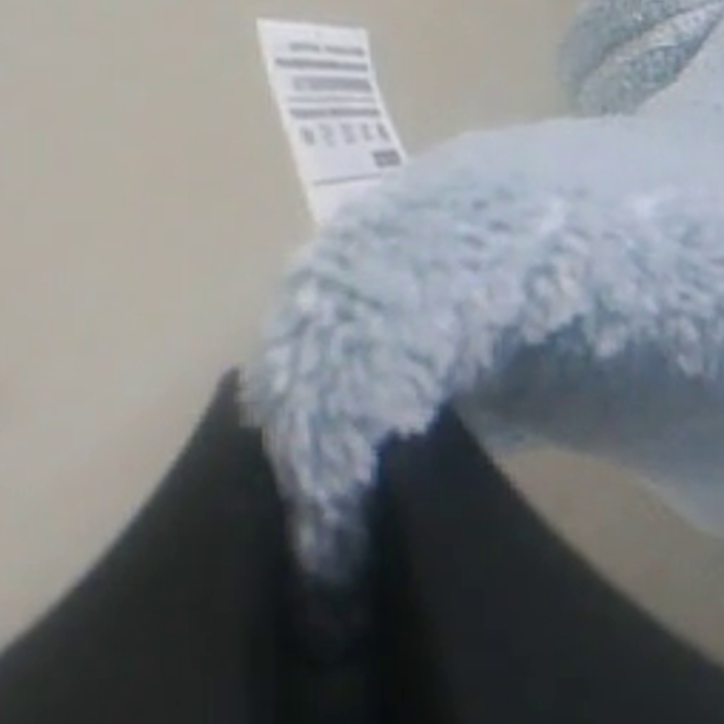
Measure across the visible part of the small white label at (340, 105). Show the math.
Actual span ≈ 2.9 cm
Edge pixels: (282, 124), (380, 93)
Span in pixels = sqrt((380 - 282)^2 + (124 - 93)^2) = 103 px
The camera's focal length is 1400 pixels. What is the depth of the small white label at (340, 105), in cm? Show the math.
Depth = focal length * actual span / span in pixels = 1400 * 2.9 / 103 = 39.4 cm
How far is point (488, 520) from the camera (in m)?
0.09
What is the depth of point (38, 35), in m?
0.45
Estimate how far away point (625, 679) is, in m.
0.07
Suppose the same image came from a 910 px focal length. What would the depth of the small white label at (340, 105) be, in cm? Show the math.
Depth = focal length * actual span / span in pixels = 910 * 2.9 / 103 = 25.6 cm
